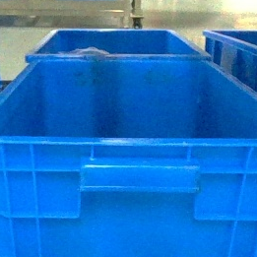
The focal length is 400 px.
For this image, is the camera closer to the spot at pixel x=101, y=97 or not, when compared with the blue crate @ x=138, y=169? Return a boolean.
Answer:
False
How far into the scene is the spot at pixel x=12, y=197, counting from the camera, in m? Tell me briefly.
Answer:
Along the camera's viewing axis, the spot at pixel x=12, y=197 is 0.350 metres out.
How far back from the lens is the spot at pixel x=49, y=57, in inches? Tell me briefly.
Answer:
The spot at pixel x=49, y=57 appears at a camera distance of 28.8 inches.
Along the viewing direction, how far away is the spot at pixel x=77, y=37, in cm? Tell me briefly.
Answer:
In this image, the depth of the spot at pixel x=77, y=37 is roughly 111.9 centimetres.
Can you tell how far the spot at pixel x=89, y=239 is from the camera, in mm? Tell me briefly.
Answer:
The distance between the lens and the spot at pixel x=89, y=239 is 370 millimetres.
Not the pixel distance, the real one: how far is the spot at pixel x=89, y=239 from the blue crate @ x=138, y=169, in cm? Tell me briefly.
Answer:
The spot at pixel x=89, y=239 and the blue crate @ x=138, y=169 are 9.4 centimetres apart.
